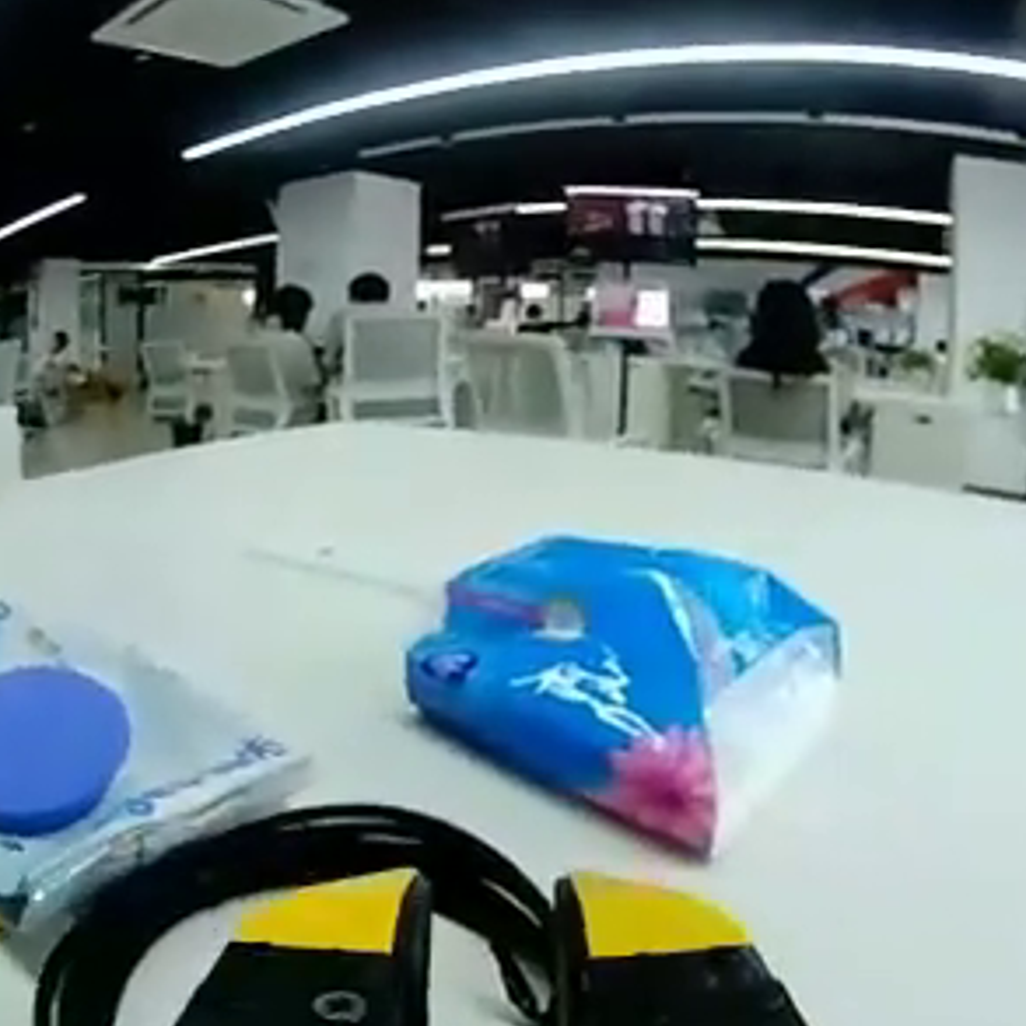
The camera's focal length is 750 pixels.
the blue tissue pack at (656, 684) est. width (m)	0.088
